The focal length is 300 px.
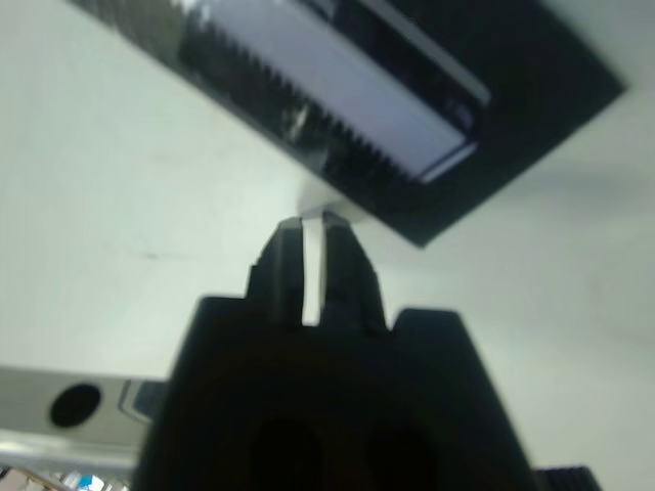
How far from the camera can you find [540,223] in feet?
0.335

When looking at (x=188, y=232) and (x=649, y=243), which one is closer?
(x=649, y=243)

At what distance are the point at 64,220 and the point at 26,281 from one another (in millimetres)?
101

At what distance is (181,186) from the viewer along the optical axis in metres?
0.128

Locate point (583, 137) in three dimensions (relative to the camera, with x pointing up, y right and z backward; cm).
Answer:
(3.1, 7.8, -8.4)

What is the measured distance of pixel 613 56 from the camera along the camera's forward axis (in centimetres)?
7.1

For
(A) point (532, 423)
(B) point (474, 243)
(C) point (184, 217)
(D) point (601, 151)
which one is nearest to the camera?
(D) point (601, 151)

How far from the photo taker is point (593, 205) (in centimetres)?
9.4

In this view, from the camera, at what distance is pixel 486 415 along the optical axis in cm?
4.3

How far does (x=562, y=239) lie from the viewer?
0.104m

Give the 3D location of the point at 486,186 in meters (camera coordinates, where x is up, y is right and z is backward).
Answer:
(0.020, 0.058, -0.098)

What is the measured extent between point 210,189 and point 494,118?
0.103 meters

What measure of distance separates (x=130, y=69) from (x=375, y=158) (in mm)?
89

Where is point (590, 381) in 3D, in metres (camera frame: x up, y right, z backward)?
(-0.065, 0.136, -0.143)

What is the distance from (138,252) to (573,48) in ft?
0.623

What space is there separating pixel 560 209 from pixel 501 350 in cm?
7.7

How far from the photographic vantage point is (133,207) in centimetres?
14.3

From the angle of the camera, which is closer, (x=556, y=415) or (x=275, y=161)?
(x=275, y=161)

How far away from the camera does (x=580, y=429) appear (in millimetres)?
167

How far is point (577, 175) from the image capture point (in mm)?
90

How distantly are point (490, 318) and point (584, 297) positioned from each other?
3.4 cm

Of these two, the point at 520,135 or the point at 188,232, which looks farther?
the point at 188,232

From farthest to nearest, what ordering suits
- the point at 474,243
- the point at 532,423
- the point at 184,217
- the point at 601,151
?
1. the point at 532,423
2. the point at 184,217
3. the point at 474,243
4. the point at 601,151
